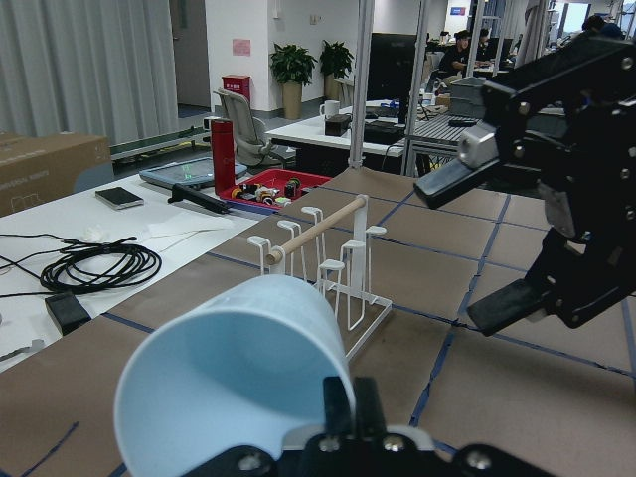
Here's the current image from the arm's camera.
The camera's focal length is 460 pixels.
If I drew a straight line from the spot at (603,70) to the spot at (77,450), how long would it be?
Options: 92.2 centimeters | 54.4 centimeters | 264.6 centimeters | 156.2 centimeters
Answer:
54.4 centimeters
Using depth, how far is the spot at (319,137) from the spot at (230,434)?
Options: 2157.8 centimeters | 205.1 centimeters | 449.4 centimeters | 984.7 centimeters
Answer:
205.1 centimeters
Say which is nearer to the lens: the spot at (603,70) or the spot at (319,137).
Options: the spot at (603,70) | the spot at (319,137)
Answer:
the spot at (603,70)
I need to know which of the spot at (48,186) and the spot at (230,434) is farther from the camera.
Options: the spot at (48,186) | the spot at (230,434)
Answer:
the spot at (48,186)
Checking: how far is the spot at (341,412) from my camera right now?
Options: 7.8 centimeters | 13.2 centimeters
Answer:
13.2 centimeters
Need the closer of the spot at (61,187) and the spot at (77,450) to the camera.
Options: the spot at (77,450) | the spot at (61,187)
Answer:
the spot at (77,450)
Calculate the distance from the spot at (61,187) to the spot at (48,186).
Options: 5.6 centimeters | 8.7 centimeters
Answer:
8.7 centimeters
